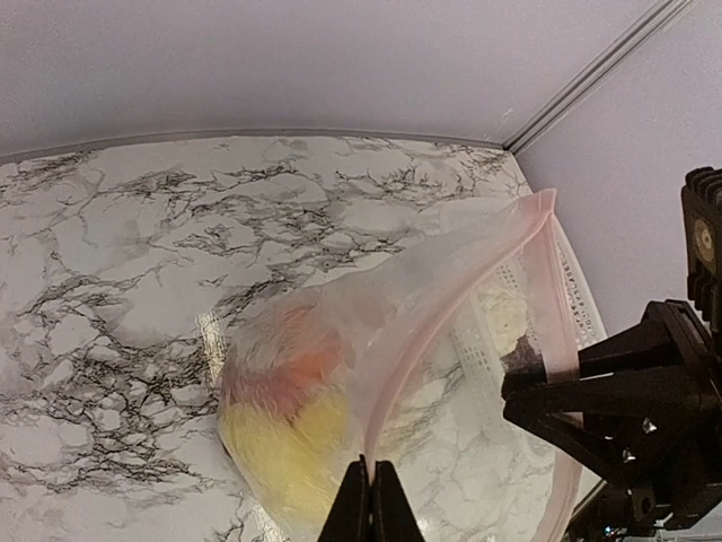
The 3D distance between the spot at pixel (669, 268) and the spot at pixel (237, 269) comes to 72.9cm.
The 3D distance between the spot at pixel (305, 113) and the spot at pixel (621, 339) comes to 52.7cm.
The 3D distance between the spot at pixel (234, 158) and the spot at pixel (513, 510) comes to 63.0cm.
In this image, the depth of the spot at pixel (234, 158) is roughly 47.8cm.
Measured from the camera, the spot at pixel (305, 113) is 53.9cm away.
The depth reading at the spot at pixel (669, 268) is 56.0cm.
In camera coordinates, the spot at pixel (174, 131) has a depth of 46.7cm.
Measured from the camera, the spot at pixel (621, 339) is 14.4cm away.
